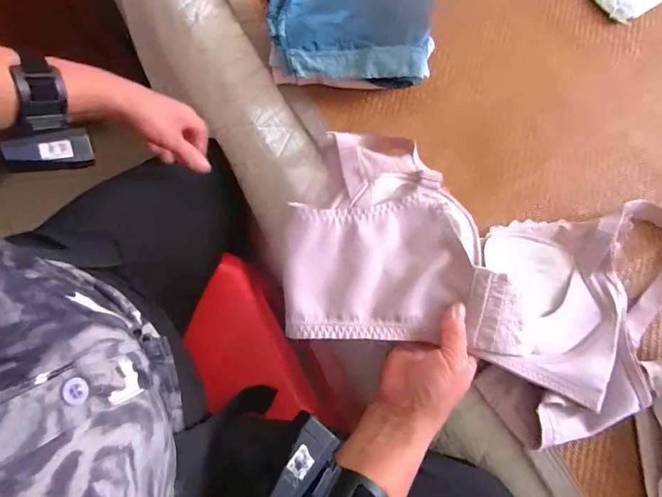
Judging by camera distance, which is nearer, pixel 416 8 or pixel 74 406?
pixel 74 406

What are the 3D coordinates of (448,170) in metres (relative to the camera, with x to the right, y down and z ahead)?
(0.127, -0.085, 0.457)

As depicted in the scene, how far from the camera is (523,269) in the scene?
41.2 cm

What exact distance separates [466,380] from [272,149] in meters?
0.32

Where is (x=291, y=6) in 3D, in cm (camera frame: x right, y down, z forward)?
(-4.6, -27.5, 46.8)

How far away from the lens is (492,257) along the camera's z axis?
405mm

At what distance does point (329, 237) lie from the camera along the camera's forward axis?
1.165ft

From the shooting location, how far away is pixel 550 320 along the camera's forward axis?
0.40 m

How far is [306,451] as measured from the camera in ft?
0.95

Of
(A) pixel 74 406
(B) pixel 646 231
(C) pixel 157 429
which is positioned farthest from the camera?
(B) pixel 646 231

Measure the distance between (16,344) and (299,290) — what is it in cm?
21.4

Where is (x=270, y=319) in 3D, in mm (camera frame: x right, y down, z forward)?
(-78, 92, 530)

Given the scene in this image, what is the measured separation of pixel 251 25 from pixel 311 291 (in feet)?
1.19

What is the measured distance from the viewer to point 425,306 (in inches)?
14.18

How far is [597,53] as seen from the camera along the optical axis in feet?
1.68

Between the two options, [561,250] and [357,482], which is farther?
[561,250]

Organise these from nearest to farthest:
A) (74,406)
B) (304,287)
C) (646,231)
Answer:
(74,406) → (304,287) → (646,231)

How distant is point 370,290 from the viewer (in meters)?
0.36

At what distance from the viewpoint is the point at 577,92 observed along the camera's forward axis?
0.49 m

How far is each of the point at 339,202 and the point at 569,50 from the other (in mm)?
372

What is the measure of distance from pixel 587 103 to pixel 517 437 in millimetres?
373

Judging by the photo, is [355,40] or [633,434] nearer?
[633,434]

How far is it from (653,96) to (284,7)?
0.44 meters
